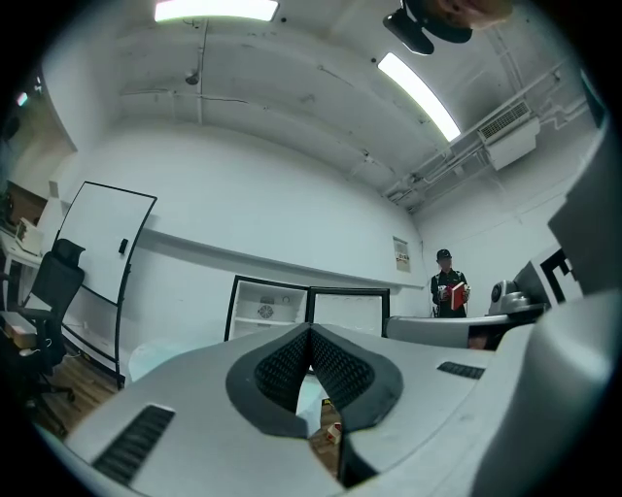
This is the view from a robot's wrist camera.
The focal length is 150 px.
Estimate the distance from the camera to the open fridge at <268, 305>. approx. 0.87 meters
What's the distance to the point at <268, 133> from the camera position? approx. 1.57 meters
Which lies at the greater depth: the point at <237, 193> or the point at <416, 165>? the point at <416, 165>
I need the actual distance from the point at <286, 165> to the open fridge at <268, 305>, not the on-screen one. approx. 1.58 meters
Does the point at <293, 236> appear deeper in the image than the point at <286, 165>? Return a boolean. false
Report the point-to-point distance between the point at <268, 133> and the point at <416, 165>. approx. 2.22 meters
